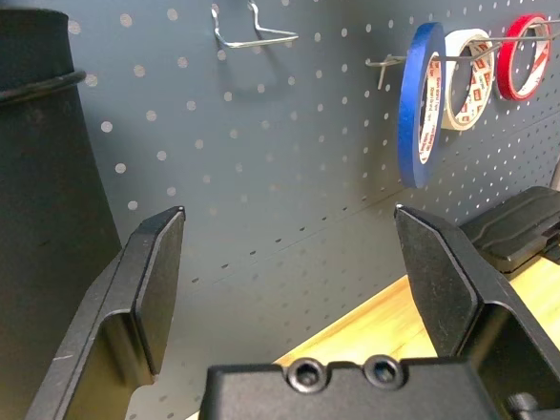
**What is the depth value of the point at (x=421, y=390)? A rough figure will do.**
Approximately 58 mm.

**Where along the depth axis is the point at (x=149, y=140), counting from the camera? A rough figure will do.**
Approximately 205 mm.

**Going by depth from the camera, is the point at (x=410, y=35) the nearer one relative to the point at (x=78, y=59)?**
No.

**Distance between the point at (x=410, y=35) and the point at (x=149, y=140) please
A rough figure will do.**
Approximately 217 mm.

